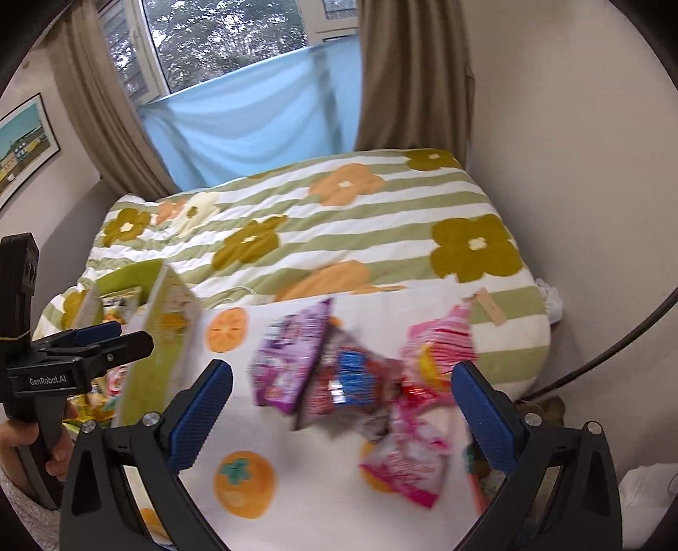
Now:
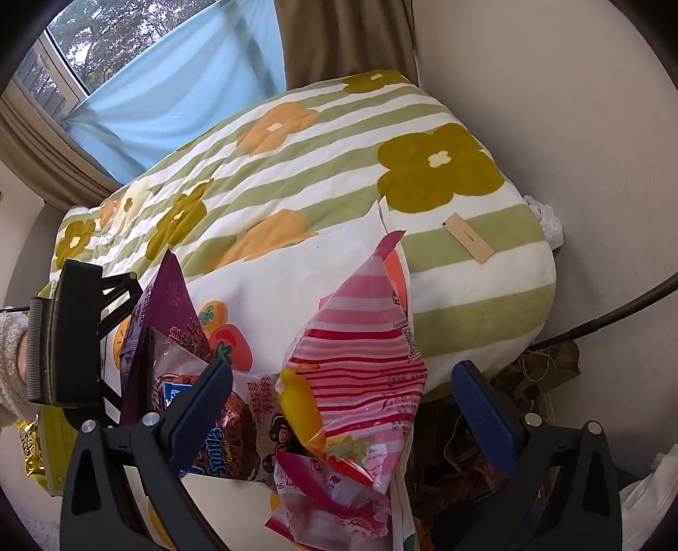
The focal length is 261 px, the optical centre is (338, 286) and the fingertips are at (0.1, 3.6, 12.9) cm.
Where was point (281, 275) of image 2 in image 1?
[385, 307]
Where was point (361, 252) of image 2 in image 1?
[438, 303]
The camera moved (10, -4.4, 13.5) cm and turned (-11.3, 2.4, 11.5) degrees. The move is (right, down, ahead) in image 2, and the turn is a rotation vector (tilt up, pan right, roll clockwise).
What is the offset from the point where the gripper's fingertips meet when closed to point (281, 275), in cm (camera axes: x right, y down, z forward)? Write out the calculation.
Same point in image 1: (385, 307)
Lens distortion: small
With the camera's turn undone = (385, 307) rotated by (11.3, -2.4, -11.5) degrees = (372, 247)
Shift in x = 372 - 281 = 91 px
Pixels from centre = 372 - 338 = 34 px
Depth = (focal length · move right - pixels from centre · move ahead) / shift = (261 · 10 - 34 · 13.5) / 91 = (2610 - 459) / 91 = 2151 / 91 = 23.6 cm
Right of the camera = (x - centre x) · depth / focal length = (281 - 338) · 23.6 / 261 = -5.2 cm
Down from the camera = (y - centre y) · depth / focal length = (275 - 286) · 23.6 / 261 = -1.0 cm
Offset = (right, down, depth) - fingertips = (-5.2, -1.0, 23.6) - (0.1, 3.6, 12.9) = (-5.3, -4.6, 10.7) cm
Between the fingers? no
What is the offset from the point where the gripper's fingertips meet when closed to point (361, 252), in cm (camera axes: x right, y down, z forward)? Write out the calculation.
Same point in image 1: (438, 303)
Lens distortion: too large to triangulate
Estimated depth ≈ 21.0 cm
Right of the camera = (x - centre x) · depth / focal length = (361 - 338) · 21.0 / 261 = 1.9 cm
Down from the camera = (y - centre y) · depth / focal length = (252 - 286) · 21.0 / 261 = -2.7 cm
Offset = (right, down, depth) - fingertips = (1.9, -2.7, 21.0) - (0.1, 3.6, 12.9) = (1.8, -6.3, 8.1) cm
Between the fingers? no
